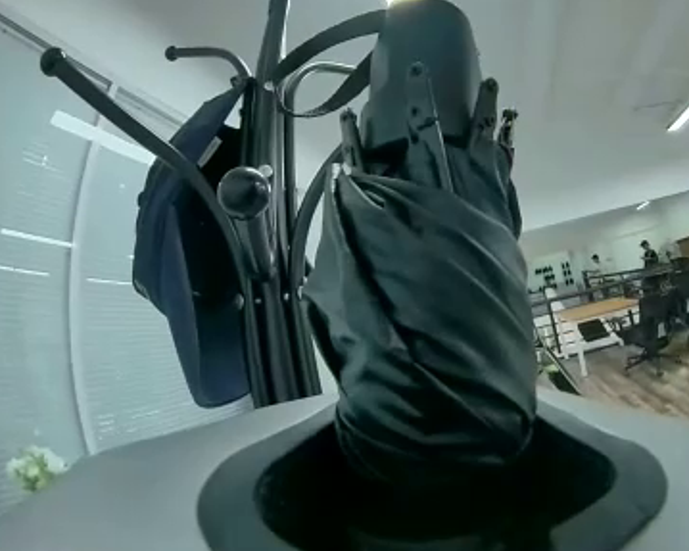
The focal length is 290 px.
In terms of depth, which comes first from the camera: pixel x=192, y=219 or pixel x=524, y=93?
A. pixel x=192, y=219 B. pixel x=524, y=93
A
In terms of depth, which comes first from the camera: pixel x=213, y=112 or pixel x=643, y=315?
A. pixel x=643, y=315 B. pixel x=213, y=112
B
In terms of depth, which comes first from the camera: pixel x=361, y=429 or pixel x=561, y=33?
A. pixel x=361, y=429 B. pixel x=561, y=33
A
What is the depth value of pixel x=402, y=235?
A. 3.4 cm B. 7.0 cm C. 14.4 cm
B
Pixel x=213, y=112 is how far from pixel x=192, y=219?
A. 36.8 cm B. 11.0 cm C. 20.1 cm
B
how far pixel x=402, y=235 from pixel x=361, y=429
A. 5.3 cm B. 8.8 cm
A
